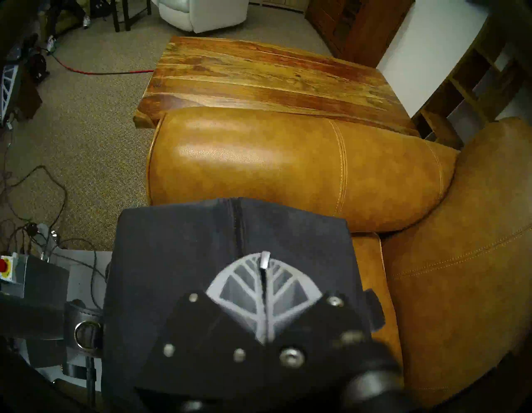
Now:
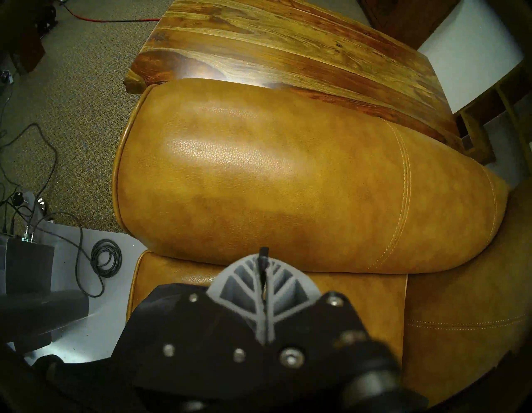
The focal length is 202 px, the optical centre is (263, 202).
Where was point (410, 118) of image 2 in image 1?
[364, 121]
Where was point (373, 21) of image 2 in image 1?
[333, 49]
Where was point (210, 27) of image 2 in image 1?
[195, 74]
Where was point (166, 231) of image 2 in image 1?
[183, 197]
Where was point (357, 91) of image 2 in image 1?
[315, 108]
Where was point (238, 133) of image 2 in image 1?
[224, 132]
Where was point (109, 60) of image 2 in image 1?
[106, 109]
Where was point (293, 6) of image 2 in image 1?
[258, 49]
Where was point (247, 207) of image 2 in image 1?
[235, 173]
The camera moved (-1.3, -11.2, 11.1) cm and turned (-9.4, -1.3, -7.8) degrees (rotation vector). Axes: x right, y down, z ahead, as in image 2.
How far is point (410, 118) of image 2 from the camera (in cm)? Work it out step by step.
In image 1: (364, 121)
Lens distortion: too large to triangulate
Estimated depth ~ 61.0 cm
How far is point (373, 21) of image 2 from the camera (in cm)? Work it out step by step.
In image 1: (333, 49)
Lens distortion: too large to triangulate
Estimated depth ~ 163.7 cm
